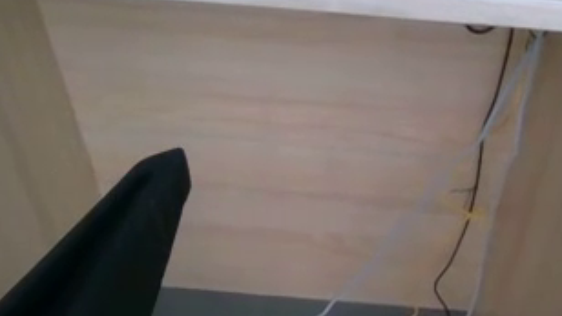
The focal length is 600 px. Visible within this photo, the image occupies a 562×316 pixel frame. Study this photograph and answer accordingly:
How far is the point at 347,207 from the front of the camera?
1091 millimetres

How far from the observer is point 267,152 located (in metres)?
1.047

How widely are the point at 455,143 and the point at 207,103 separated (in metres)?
0.404

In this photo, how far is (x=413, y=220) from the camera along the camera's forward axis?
1079mm

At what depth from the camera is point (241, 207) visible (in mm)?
1143

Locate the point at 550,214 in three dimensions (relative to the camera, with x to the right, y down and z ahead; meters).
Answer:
(0.336, 0.070, 0.709)

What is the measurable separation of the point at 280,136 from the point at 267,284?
1.307 feet

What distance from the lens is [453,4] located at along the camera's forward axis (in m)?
0.295

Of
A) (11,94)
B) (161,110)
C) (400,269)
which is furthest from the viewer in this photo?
(400,269)

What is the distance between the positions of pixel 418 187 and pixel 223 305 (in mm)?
513

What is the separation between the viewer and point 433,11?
299 mm

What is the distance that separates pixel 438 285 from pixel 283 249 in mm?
318

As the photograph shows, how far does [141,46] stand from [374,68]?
353 millimetres

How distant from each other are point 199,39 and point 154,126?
0.649 ft

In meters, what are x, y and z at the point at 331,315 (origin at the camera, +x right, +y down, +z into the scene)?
(0.107, 0.324, 1.233)

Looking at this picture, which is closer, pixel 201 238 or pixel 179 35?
pixel 179 35

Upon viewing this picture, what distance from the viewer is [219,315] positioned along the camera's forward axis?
1.273m

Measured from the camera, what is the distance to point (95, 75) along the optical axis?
39.85 inches

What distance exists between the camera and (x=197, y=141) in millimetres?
1062

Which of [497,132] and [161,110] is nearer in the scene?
[497,132]

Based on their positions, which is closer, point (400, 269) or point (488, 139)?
point (488, 139)

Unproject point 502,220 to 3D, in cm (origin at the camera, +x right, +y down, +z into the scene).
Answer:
(37.2, 10.3, 96.2)

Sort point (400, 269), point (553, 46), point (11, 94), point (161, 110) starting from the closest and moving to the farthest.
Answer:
point (553, 46) → point (11, 94) → point (161, 110) → point (400, 269)
